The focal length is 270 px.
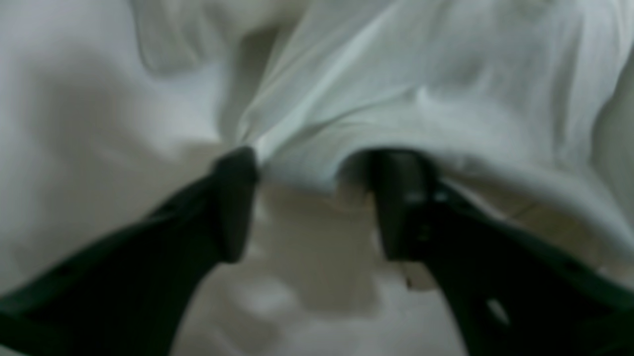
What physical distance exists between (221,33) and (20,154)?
115mm

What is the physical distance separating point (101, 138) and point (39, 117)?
34 mm

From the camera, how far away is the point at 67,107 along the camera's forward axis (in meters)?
0.123

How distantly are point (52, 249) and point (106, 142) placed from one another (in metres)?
0.063

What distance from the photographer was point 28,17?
0.122m

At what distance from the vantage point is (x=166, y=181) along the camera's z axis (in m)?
0.123

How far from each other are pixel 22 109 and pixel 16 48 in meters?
0.029

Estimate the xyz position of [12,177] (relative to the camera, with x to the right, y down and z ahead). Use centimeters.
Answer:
(-15.2, -0.2, 12.9)

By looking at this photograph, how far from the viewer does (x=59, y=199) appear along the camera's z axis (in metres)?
0.127

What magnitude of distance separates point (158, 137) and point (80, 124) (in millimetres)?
38

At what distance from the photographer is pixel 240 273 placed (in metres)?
0.127

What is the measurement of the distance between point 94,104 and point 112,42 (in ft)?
0.095

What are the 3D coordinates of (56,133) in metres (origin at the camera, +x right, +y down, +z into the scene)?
(-0.125, -0.023, 0.125)

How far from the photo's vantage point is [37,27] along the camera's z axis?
122mm

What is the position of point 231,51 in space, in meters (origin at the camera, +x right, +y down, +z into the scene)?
(-0.041, -0.058, 0.120)

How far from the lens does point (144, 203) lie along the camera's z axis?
0.125 m

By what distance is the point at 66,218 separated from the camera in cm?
12.7

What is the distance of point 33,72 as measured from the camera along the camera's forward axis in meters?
0.124
